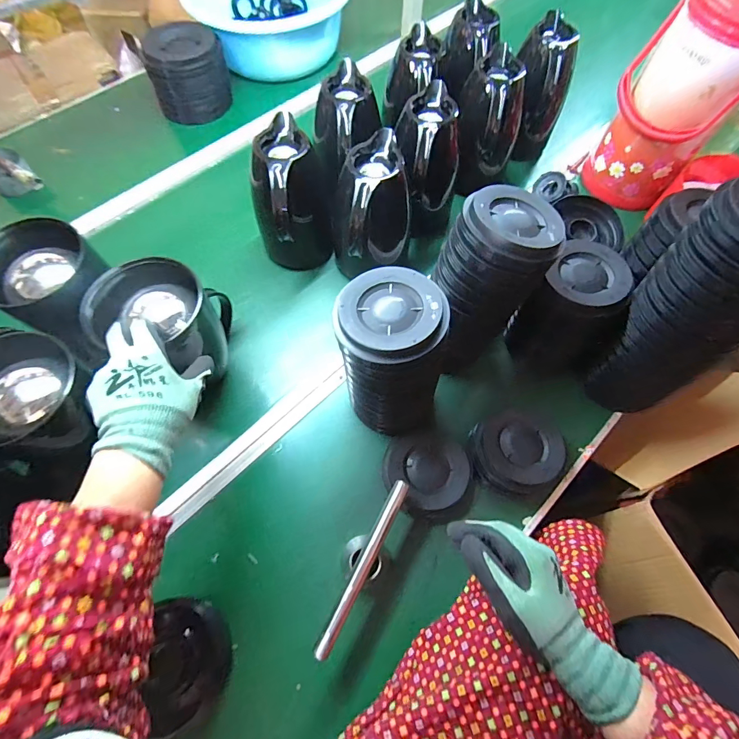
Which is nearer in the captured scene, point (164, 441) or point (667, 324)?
point (164, 441)

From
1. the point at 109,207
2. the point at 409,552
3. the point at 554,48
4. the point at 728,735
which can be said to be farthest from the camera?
the point at 109,207

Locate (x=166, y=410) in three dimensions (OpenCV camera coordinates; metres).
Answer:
(-0.186, 0.038, 0.357)

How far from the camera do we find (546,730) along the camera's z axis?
1.154ft

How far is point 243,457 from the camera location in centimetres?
54.6

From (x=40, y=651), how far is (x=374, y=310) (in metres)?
0.364

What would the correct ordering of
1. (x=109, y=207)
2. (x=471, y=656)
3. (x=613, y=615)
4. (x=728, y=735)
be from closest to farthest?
(x=728, y=735), (x=471, y=656), (x=613, y=615), (x=109, y=207)

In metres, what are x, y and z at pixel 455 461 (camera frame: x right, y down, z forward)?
(0.118, 0.126, 0.535)

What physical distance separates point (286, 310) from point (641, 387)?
555mm

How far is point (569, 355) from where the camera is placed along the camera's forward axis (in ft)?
1.966

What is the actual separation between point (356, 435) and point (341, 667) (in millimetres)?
281

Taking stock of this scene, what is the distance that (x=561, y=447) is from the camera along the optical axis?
530 millimetres

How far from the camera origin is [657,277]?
0.440 m

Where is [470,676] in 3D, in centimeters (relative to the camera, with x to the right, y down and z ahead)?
(9.9, 30.2, 38.3)

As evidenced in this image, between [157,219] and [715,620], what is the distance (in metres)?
1.146

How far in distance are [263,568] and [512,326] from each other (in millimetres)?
501

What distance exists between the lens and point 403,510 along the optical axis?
0.527m

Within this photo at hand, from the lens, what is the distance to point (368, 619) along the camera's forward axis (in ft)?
1.602

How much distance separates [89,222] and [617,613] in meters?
1.104

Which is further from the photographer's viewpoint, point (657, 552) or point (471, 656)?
point (657, 552)

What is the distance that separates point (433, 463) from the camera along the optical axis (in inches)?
21.08

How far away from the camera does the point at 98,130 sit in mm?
830

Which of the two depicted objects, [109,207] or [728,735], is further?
[109,207]
